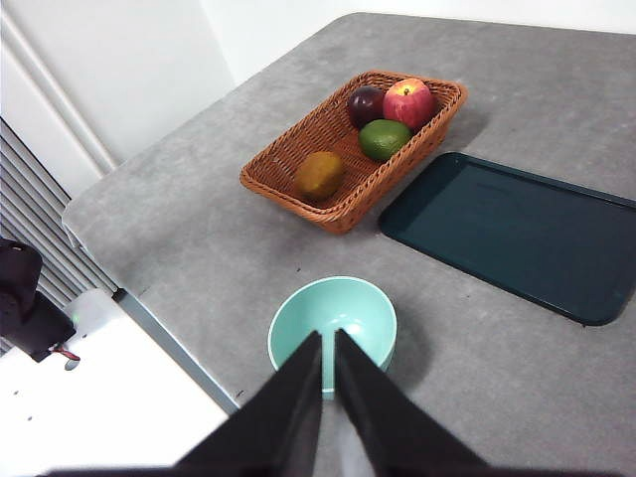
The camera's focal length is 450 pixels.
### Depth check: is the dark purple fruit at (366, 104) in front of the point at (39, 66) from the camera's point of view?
Yes.

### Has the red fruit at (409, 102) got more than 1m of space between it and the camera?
No.

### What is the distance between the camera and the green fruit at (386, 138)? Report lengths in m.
0.58m.

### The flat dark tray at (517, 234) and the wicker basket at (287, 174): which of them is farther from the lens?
The wicker basket.

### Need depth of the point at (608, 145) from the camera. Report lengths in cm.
54cm.

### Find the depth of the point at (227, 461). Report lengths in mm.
67mm.

